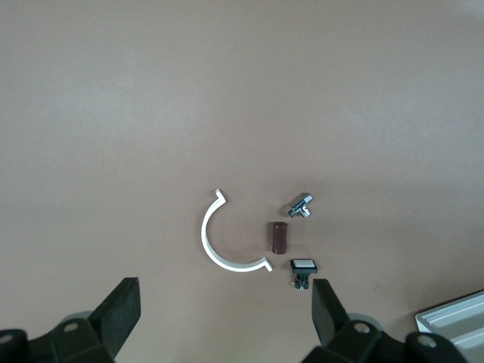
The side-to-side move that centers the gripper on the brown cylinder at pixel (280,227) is 3 inches to the right.
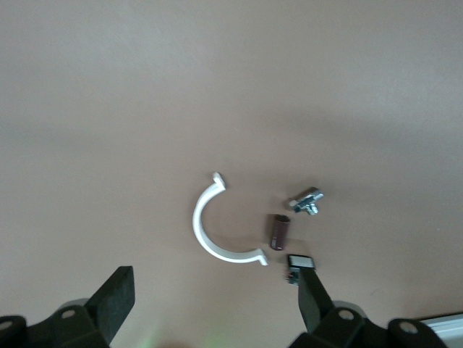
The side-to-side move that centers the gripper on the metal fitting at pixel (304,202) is 5 inches to the right.
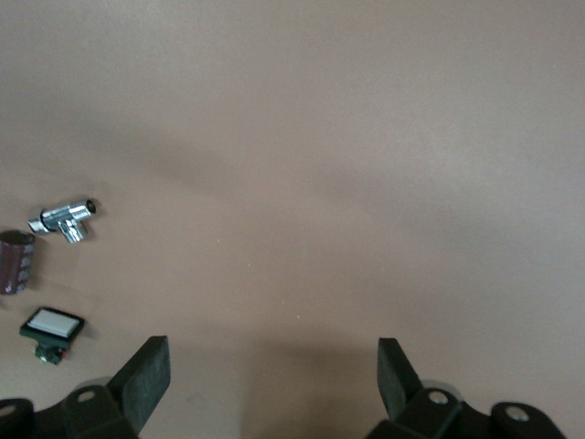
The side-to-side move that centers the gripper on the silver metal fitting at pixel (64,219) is 8 inches to the left.
